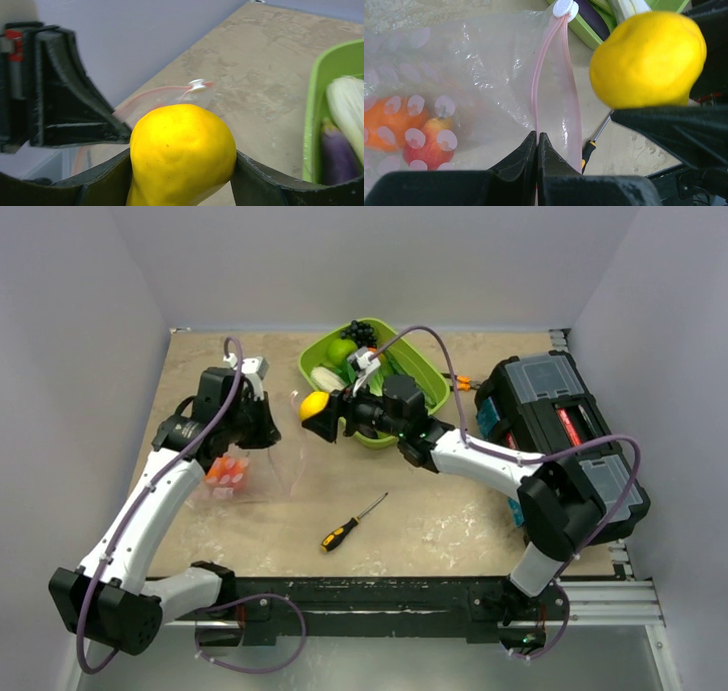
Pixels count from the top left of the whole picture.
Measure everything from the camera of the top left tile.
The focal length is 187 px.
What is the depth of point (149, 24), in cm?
55.5
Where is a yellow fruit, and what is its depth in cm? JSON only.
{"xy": [182, 146], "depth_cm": 9.7}
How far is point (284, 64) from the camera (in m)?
0.42
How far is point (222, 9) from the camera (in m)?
0.64
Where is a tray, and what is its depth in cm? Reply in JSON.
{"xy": [318, 129], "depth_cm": 27.7}
